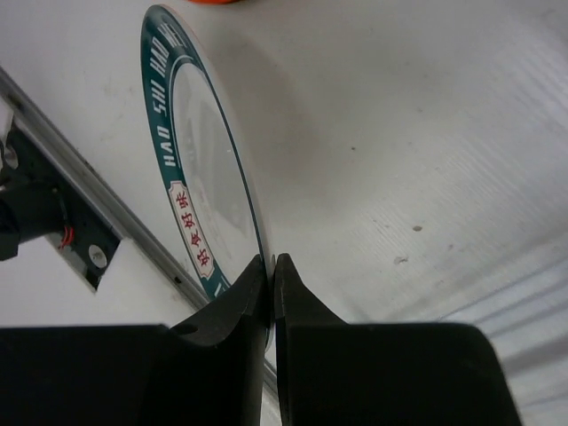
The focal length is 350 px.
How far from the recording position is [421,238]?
0.243 m

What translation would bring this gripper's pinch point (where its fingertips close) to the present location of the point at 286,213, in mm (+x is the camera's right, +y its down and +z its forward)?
(6, -21, 136)

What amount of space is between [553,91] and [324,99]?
0.130m

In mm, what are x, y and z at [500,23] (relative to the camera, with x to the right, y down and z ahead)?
(115, -103, 185)

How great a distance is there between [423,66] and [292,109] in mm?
91

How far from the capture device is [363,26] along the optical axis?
215 mm

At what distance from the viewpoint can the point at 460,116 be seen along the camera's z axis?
0.682 feet

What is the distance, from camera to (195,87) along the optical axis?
191mm

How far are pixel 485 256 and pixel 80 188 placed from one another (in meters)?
0.408

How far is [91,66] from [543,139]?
369mm

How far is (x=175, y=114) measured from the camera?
0.709ft

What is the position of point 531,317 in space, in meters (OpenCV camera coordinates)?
(0.160, 0.066, 0.226)

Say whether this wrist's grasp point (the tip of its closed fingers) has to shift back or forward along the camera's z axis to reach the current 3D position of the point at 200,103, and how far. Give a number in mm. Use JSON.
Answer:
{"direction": "forward", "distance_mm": 48}

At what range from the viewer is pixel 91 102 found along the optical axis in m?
0.346

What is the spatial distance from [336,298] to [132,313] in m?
0.277

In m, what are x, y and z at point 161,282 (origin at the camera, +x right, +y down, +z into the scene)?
(-0.136, 0.074, 0.385)

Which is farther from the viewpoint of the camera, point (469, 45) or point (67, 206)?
point (67, 206)

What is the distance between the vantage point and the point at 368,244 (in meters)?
0.262

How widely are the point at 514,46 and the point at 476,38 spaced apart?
2.0 centimetres

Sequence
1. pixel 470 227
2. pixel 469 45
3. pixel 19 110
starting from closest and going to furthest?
pixel 469 45 < pixel 470 227 < pixel 19 110

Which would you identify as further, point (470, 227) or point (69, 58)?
point (69, 58)

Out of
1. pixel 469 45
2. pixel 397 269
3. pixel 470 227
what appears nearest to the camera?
pixel 469 45

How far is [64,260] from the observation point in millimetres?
465

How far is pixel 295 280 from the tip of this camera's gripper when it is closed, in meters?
0.041

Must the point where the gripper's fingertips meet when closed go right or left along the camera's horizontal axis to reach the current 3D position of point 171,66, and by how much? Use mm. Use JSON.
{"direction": "left", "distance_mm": 57}

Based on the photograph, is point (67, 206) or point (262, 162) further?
point (67, 206)

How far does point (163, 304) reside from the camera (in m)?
0.395
